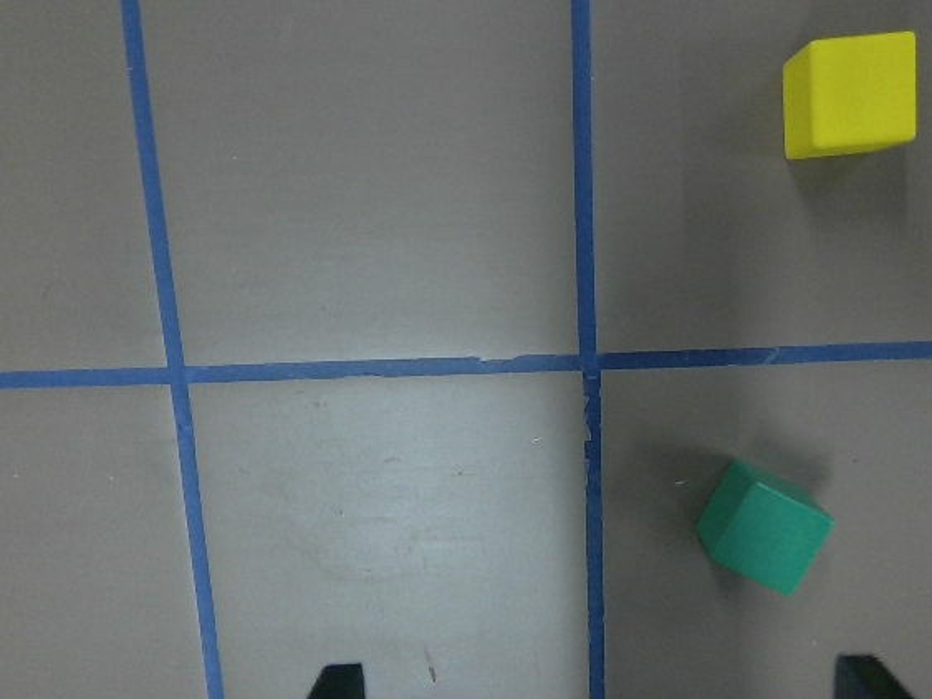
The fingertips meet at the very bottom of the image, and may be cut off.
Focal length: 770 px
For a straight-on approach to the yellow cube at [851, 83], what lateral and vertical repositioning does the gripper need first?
13.7 centimetres right and 18.4 centimetres up in the gripper's frame.

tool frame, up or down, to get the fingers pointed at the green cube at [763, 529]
In the gripper's own frame, the vertical direction toward the green cube at [763, 529] is down.

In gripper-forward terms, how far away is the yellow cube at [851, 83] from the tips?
22.7 centimetres along the approach axis.

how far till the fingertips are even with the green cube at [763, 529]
Approximately 24.5 centimetres.

